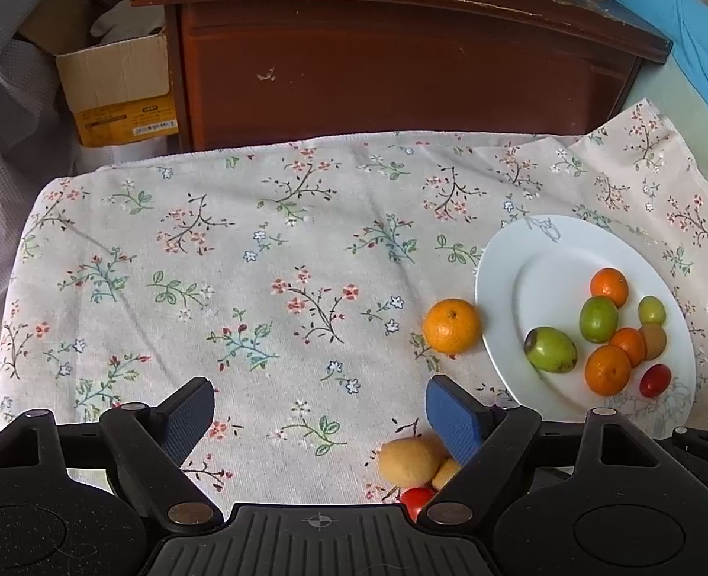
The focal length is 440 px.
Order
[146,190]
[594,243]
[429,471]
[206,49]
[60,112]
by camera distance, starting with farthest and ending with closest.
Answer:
[60,112]
[594,243]
[146,190]
[206,49]
[429,471]

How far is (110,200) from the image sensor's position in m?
0.295

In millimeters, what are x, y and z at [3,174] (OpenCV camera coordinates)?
(-356, -115, 336)

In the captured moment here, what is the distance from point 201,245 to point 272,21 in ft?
0.550

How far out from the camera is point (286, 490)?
207 mm

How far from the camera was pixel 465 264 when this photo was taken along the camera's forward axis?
313mm

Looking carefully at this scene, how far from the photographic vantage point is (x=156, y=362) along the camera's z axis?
236 millimetres

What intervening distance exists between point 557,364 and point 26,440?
0.264 m

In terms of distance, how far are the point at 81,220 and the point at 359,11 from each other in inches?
10.07

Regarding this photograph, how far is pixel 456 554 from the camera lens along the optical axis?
0.167 feet

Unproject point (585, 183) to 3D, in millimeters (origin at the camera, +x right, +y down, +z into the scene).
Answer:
(234, -103, 392)

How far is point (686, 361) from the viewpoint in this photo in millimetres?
275

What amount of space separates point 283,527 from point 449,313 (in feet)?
0.685

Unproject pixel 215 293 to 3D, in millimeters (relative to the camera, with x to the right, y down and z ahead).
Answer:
(-87, 4, 270)

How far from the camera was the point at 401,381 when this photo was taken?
0.252 m

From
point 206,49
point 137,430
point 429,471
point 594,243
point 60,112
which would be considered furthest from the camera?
point 60,112

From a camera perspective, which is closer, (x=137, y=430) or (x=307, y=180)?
(x=137, y=430)

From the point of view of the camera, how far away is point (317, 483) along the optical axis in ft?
0.697

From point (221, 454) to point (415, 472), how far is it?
10.0cm

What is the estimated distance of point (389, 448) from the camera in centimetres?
21.2

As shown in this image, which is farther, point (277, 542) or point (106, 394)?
point (106, 394)

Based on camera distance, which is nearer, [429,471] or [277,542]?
[277,542]

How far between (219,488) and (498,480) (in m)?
0.176
